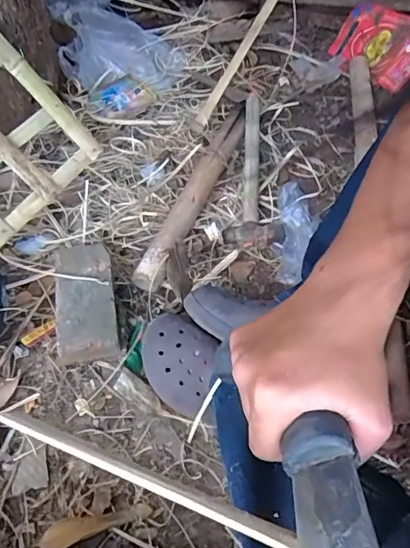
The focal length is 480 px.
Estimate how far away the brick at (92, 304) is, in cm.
69.0
